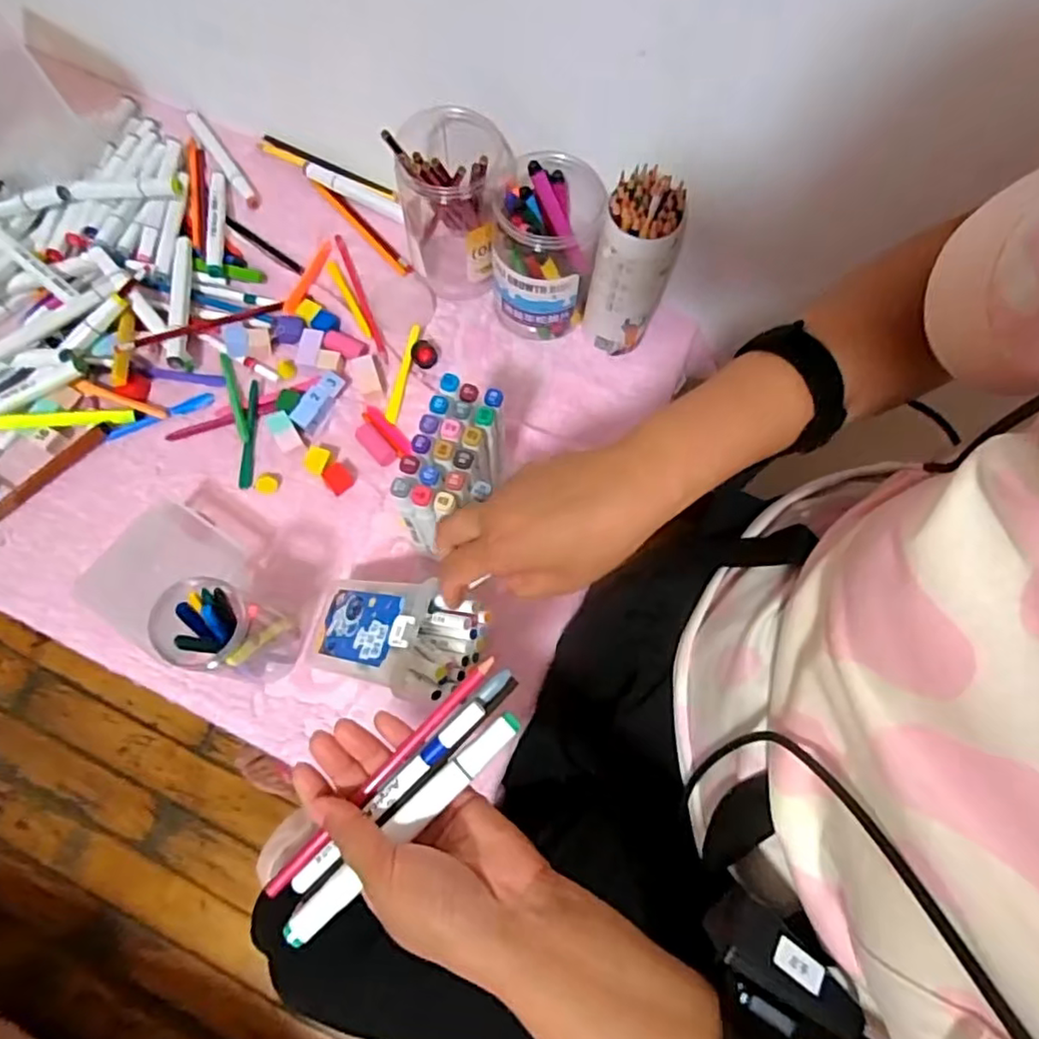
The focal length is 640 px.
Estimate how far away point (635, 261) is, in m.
0.56
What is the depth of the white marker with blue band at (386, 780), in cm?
34.9
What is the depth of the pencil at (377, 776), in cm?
35.9
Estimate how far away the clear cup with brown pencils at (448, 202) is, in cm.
61.8
